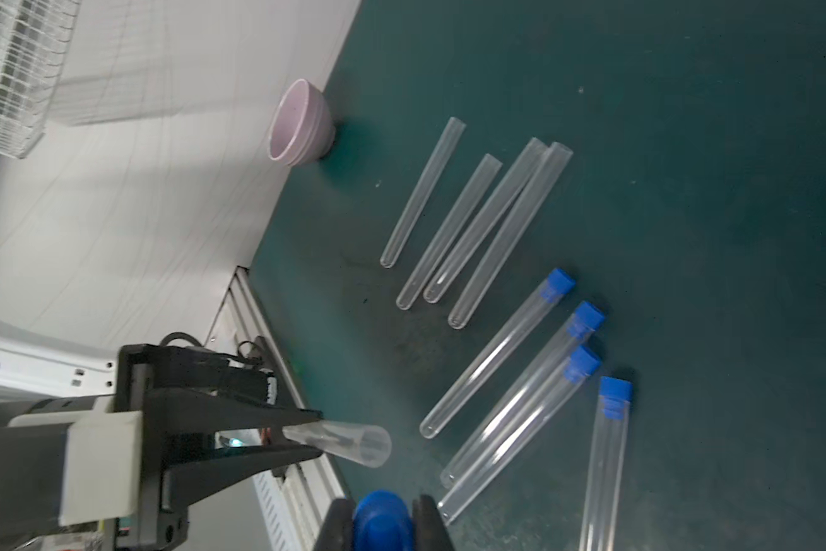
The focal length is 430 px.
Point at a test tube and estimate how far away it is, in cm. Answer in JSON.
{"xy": [557, 284], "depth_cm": 28.2}
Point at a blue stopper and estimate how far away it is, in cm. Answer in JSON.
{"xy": [380, 516], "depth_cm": 8.3}
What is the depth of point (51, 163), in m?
0.60
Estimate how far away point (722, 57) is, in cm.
24.7
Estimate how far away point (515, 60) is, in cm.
37.6
